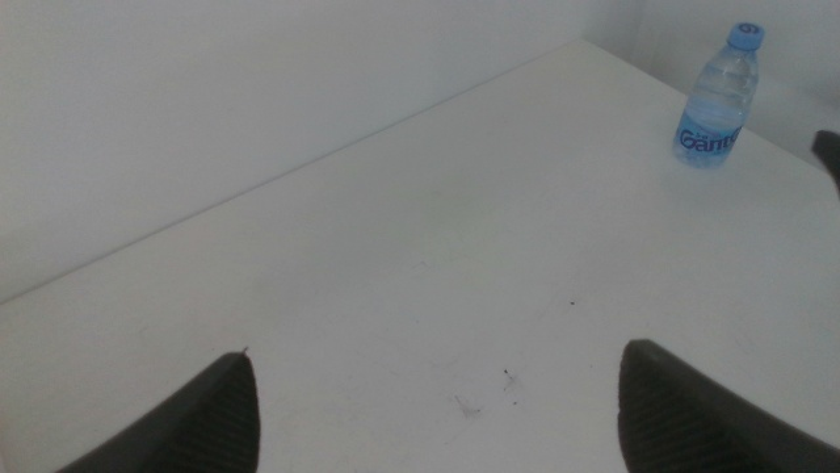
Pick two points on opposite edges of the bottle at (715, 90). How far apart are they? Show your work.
Real span ≈ 6.3 cm
Edge pixels: (696, 81), (749, 107)
Span in pixels = √((749 − 696)² + (107 − 81)²) = 59 px
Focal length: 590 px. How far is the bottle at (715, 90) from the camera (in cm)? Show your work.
Depth = focal length × real span / span in pixels = 590 × 6.3 / 59 = 63.0 cm
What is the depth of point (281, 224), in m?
0.654
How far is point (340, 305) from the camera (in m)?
0.581
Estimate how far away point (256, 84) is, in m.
0.617
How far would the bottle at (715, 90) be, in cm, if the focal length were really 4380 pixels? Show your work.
Depth = focal length × real span / span in pixels = 4380 × 6.3 / 59 = 467.7 cm
